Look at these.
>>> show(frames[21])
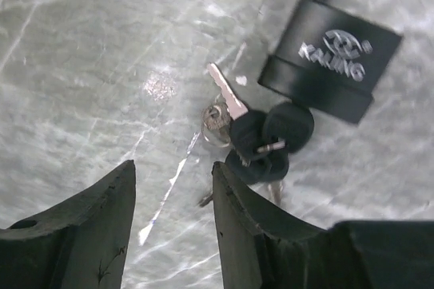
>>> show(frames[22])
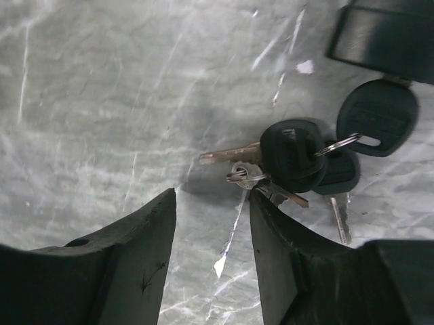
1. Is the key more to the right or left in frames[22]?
right
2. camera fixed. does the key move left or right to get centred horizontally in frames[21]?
left
